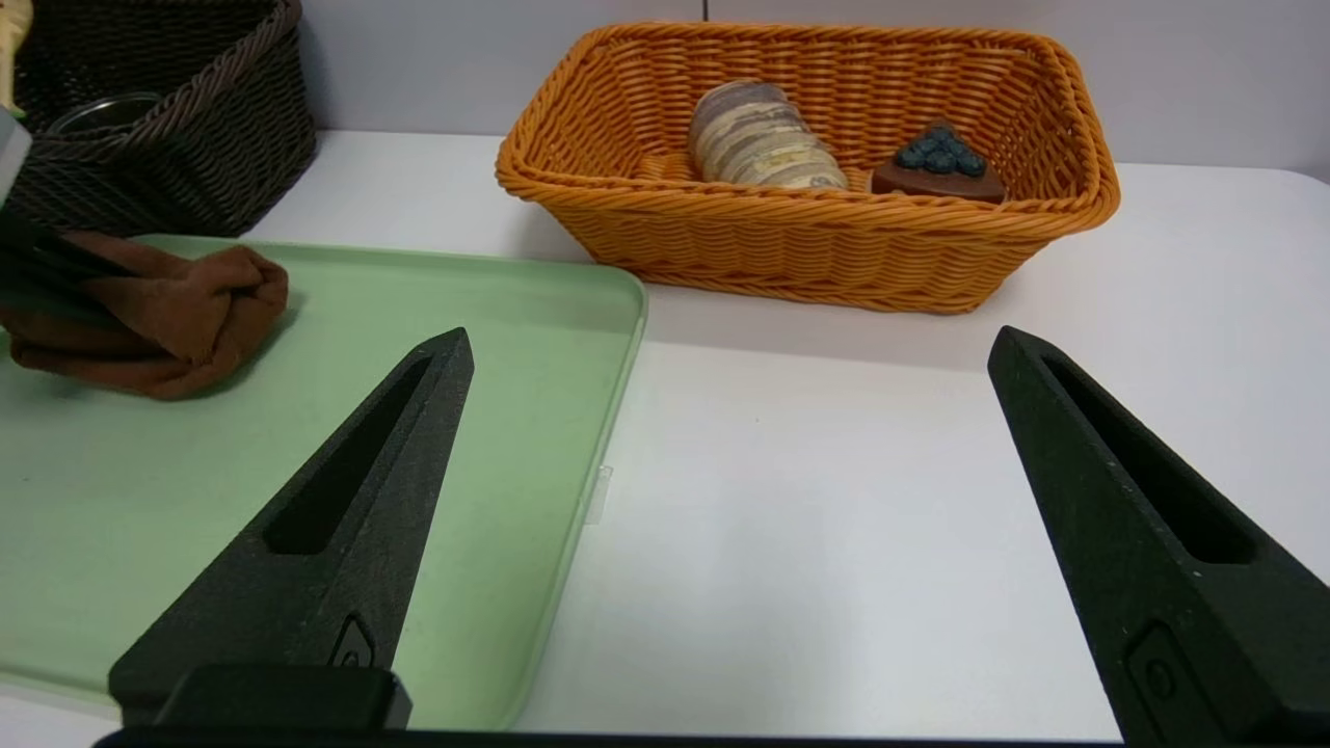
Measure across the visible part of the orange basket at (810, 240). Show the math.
True span ≈ 29.5 cm
Opposite edges: (497, 159), (1117, 175)
Span in pixels = √((1117 − 497)² + (175 − 159)²) = 620 px
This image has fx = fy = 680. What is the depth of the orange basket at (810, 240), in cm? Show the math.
Distance from the camera = focal length × true span / span in pixels = 680 × 29.5 / 620 = 32.4 cm
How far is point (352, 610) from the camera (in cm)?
7.0
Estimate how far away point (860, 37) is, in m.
0.417
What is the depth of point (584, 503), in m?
0.305
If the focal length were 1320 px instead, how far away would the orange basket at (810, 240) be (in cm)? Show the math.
Distance from the camera = focal length × true span / span in pixels = 1320 × 29.5 / 620 = 62.8 cm
